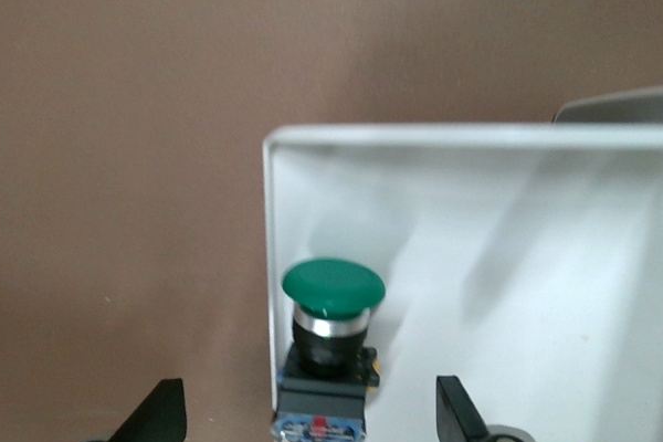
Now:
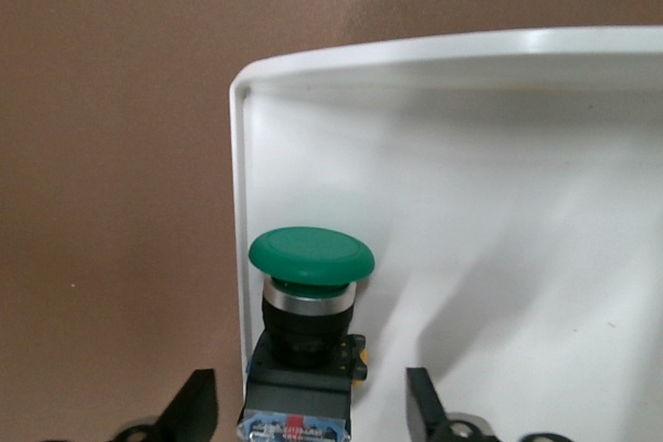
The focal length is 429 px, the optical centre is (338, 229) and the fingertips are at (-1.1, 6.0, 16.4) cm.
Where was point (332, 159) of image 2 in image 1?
[348, 198]
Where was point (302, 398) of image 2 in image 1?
[325, 402]
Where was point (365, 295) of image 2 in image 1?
[376, 315]
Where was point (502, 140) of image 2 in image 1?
[491, 183]
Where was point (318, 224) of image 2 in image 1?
[336, 255]
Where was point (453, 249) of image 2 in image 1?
[451, 273]
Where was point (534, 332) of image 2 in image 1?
[520, 345]
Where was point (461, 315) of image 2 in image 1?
[458, 330]
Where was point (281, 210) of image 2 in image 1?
[305, 243]
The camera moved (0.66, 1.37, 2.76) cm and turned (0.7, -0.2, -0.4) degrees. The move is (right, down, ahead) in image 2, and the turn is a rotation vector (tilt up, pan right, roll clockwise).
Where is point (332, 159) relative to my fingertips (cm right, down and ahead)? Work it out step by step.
In image 1: (348, 198)
Lens distortion: small
With the camera's turn undone = (348, 198) rotated by (-0.7, 0.2, 0.4) degrees = (350, 203)
Parallax in y = 203 - 159 = 44 px
Pixels from centre = 203 - 229 = -26 px
Depth = (focal length × move down - pixels from centre × move ahead) / parallax = (429 × 1.37 - (-26) × 2.76) / 44 = (587.73 - (-71.76)) / 44 = 659.49 / 44 = 15.0 cm
Right of the camera = (x - centre x) × depth / focal length = (332 - 338) × 15.0 / 429 = -0.2 cm
Down from the camera = (y - centre y) × depth / focal length = (159 - 229) × 15.0 / 429 = -2.4 cm
From the fingertips = (right, down, depth) - fingertips = (-0.2, -2.4, 15.0) - (-1.1, 6.0, 16.4) = (0.9, -8.4, -1.4) cm
Between the fingers? no
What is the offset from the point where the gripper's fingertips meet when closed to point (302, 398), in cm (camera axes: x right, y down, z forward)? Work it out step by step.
In image 1: (325, 402)
Lens distortion: small
With the camera's turn undone = (325, 402) rotated by (-0.7, 0.2, 0.4) degrees = (325, 408)
Parallax in x = 325 - 302 = 23 px
Pixels from centre = 325 - 338 = -13 px
Depth = (focal length × move right - pixels from centre × move ahead) / parallax = (429 × 0.66 - (-13) × 2.76) / 23 = (283.14 - (-35.88)) / 23 = 319.02 / 23 = 13.9 cm
Right of the camera = (x - centre x) × depth / focal length = (302 - 338) × 13.9 / 429 = -1.2 cm
Down from the camera = (y - centre y) × depth / focal length = (398 - 229) × 13.9 / 429 = 5.5 cm
From the fingertips = (right, down, depth) - fingertips = (-1.2, 5.5, 13.9) - (-1.1, 6.0, 16.4) = (-0.1, -0.5, -2.5) cm
Between the fingers? yes
